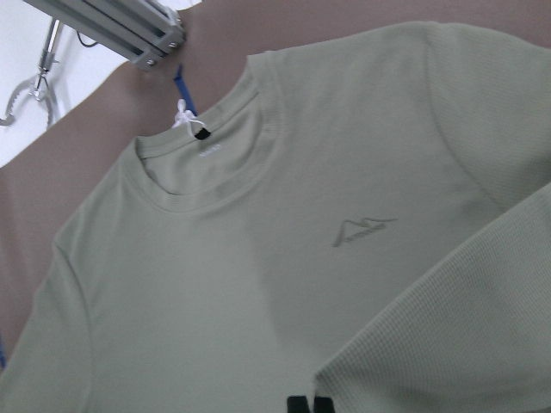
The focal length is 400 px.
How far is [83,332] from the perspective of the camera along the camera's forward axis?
46.3 cm

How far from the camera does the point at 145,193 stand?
44.4 centimetres

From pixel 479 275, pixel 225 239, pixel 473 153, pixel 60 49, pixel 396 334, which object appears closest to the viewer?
pixel 396 334

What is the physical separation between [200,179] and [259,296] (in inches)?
5.35

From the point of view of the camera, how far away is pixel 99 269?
18.19 inches

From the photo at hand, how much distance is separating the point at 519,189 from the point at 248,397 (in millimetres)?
288

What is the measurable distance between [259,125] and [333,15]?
12.2 cm

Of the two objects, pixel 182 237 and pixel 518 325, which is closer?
pixel 518 325

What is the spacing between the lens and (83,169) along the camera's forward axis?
1.604 ft

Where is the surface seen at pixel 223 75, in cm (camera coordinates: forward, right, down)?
(41.3, -5.5, -13.5)

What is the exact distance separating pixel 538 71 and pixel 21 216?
59.5cm

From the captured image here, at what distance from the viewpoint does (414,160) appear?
0.325m

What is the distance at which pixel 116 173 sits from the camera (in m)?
0.463

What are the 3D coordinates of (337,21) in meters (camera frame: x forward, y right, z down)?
(0.366, 0.056, -0.170)

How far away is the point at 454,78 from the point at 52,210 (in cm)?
48.0

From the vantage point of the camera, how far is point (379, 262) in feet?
1.077

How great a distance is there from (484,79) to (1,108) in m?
0.807

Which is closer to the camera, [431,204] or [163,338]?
[431,204]

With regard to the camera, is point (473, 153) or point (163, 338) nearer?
point (473, 153)

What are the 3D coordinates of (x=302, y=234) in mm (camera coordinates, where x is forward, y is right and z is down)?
(360, 24, 26)

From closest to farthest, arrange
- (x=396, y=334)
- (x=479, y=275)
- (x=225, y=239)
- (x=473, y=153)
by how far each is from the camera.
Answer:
(x=396, y=334)
(x=479, y=275)
(x=473, y=153)
(x=225, y=239)

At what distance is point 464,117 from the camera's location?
12.32 inches

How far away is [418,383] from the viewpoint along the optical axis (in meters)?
0.188
